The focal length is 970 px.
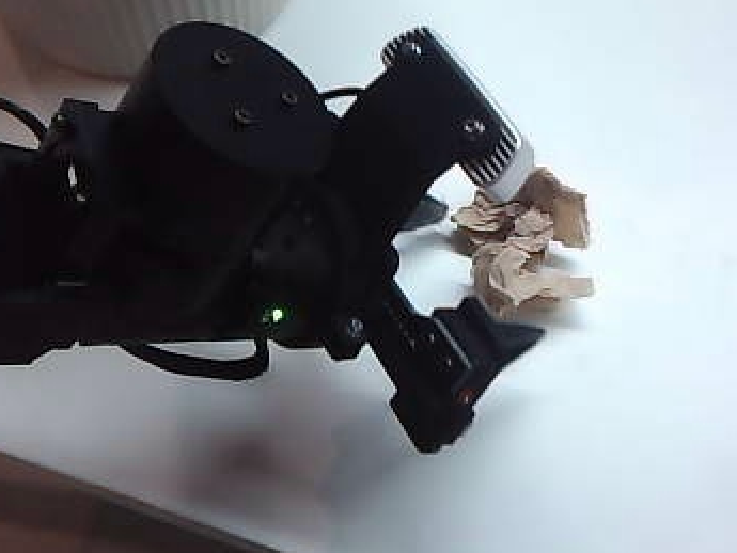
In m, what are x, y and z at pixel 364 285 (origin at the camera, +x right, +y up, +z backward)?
(-0.002, -0.003, -0.357)

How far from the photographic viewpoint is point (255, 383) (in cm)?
45.6

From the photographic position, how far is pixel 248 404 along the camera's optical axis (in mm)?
453

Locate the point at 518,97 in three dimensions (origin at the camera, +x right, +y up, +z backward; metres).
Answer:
(0.082, 0.098, -0.530)

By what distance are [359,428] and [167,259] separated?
0.190 m

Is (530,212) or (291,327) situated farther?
(530,212)

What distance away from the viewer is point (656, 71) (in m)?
0.537

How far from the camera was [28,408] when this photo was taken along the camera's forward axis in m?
0.451

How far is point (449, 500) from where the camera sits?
1.423 ft

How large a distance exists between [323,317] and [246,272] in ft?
0.136

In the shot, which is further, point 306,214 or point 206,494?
point 206,494

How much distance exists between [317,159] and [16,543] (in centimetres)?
101.8

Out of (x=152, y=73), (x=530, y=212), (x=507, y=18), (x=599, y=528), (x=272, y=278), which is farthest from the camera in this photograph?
(x=507, y=18)

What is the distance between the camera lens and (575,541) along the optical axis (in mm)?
427

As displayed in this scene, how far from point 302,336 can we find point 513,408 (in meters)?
0.136

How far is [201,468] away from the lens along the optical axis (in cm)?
43.9

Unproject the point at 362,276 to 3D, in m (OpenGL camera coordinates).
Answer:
(-0.002, 0.000, -0.354)

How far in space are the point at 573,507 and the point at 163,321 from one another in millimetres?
216

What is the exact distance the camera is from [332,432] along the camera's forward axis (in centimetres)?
44.7

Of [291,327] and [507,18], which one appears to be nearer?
[291,327]

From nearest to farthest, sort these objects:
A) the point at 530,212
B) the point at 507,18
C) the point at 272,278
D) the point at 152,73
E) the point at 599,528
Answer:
1. the point at 152,73
2. the point at 272,278
3. the point at 599,528
4. the point at 530,212
5. the point at 507,18

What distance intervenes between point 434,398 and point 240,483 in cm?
12.3

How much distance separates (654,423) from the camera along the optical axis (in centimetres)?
44.9
